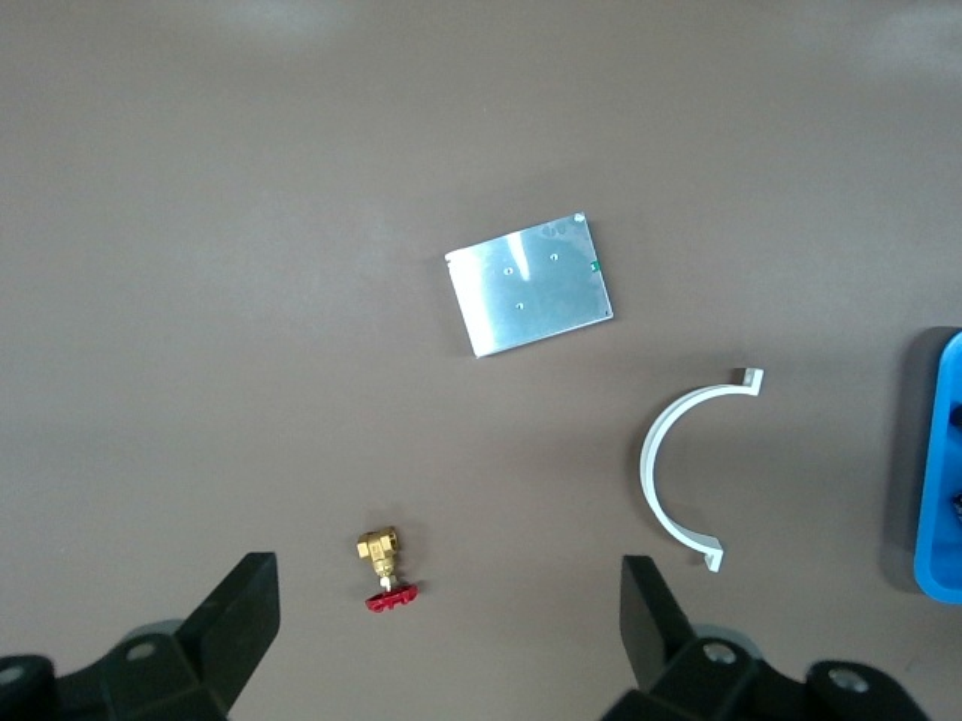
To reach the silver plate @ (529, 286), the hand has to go right.
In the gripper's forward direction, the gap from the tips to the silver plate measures 37.1 centimeters.
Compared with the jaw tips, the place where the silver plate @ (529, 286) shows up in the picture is higher.
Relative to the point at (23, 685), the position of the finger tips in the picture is higher.
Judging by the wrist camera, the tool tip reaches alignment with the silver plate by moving up.
